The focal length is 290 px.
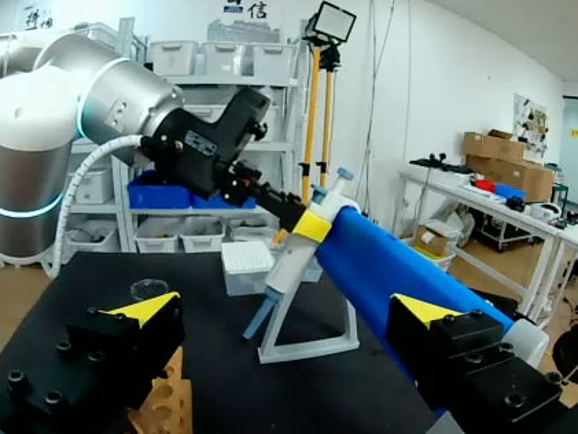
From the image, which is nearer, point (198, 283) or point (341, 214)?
point (341, 214)

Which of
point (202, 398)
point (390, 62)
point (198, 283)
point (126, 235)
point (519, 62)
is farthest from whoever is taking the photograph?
point (519, 62)

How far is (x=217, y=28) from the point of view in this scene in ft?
6.267

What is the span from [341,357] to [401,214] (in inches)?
95.99

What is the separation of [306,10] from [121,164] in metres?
1.945

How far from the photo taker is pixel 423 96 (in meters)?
2.556

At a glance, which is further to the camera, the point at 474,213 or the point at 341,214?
the point at 474,213

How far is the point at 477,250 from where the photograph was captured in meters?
2.535

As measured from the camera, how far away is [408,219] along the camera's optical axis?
2869 mm

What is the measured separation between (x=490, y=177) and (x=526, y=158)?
153.9cm

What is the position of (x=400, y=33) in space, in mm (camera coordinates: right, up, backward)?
(1107, 1782, -2283)

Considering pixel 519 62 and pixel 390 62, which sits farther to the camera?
pixel 519 62

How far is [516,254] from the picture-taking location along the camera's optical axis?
237.1 centimetres

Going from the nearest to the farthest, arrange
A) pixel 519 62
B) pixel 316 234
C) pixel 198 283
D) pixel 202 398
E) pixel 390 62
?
1. pixel 316 234
2. pixel 202 398
3. pixel 198 283
4. pixel 390 62
5. pixel 519 62

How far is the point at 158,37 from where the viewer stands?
71.87 inches

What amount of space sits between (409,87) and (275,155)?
5.012ft

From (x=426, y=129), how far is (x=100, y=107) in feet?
10.000

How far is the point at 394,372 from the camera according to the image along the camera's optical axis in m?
0.386

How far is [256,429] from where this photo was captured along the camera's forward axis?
0.293m

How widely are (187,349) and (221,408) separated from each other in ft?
0.432

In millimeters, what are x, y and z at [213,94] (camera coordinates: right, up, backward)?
(-568, 913, -1980)

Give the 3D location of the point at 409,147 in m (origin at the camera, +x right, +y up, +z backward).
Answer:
(1.225, 0.686, -2.692)

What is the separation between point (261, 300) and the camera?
22.57 inches
